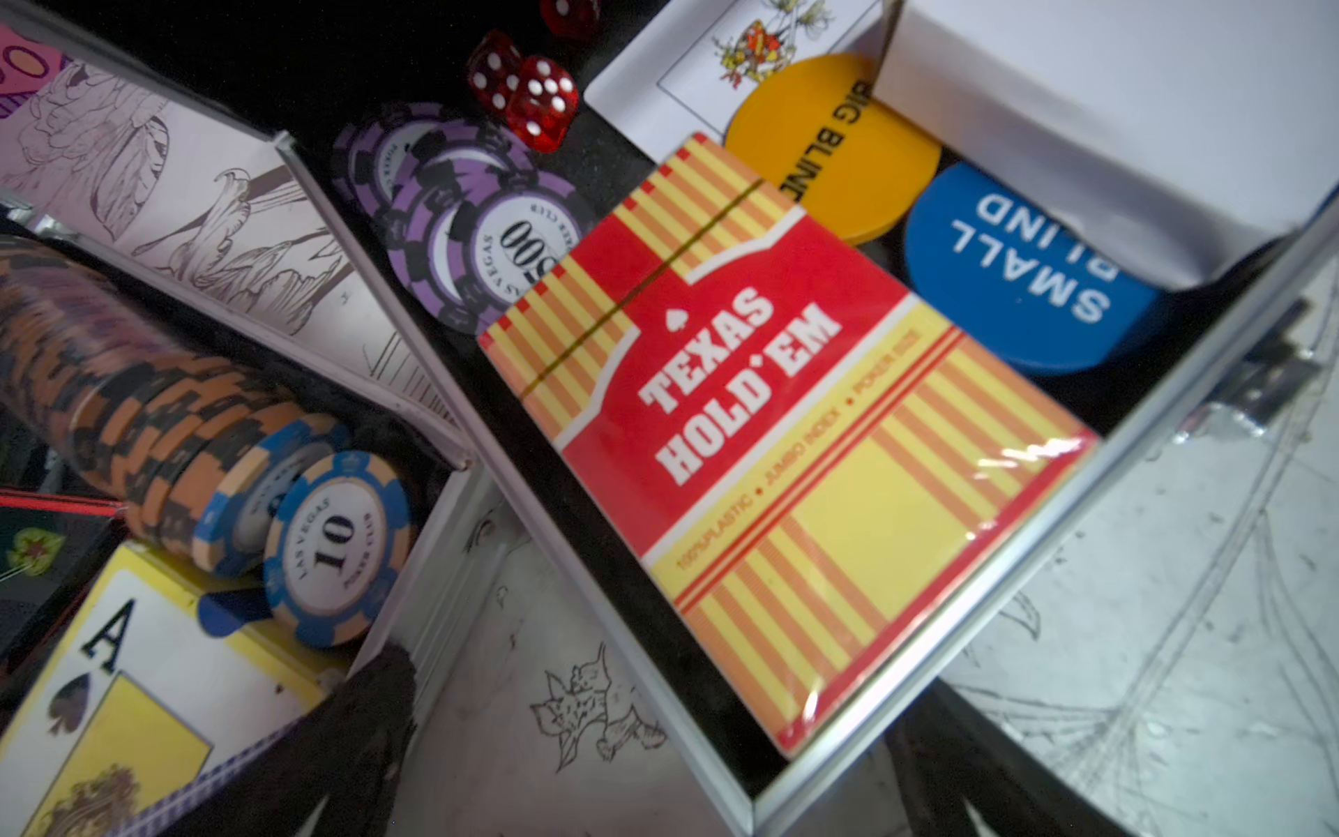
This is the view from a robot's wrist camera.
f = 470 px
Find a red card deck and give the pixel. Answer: (782, 449)
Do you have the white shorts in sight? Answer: No.
